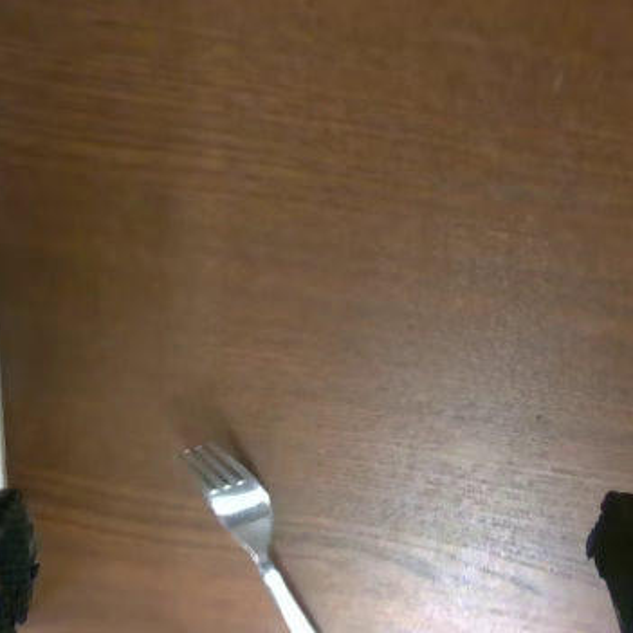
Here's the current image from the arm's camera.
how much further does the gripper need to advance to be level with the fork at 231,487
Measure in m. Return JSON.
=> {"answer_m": 0.138}
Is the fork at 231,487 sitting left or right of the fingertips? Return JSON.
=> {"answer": "left"}
